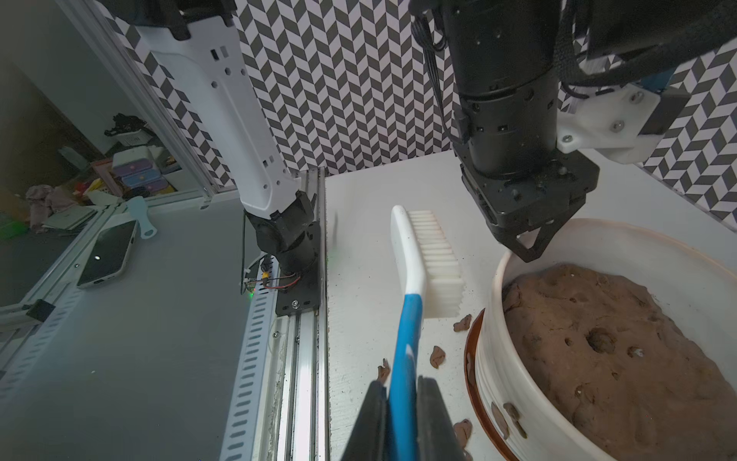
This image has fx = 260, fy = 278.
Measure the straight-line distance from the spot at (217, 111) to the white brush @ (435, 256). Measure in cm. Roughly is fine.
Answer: 26
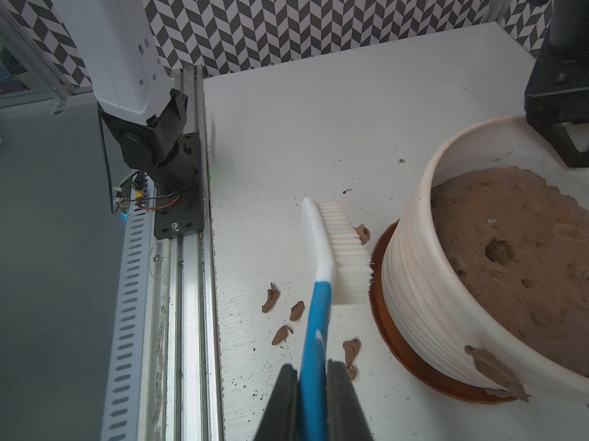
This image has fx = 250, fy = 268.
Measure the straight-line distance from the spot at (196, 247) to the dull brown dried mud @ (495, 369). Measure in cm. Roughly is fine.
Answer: 33
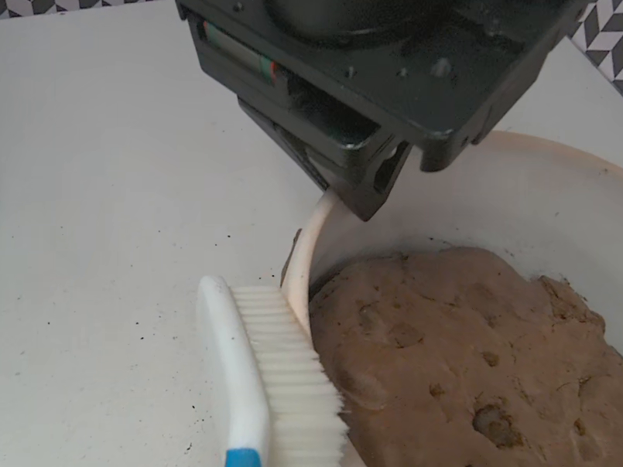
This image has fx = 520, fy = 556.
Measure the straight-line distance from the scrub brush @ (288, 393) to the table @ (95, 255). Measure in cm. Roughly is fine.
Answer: 28
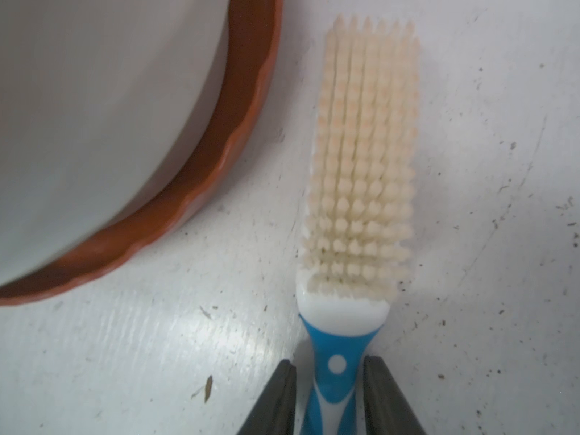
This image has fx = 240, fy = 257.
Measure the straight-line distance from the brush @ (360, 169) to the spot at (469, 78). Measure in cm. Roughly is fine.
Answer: 7
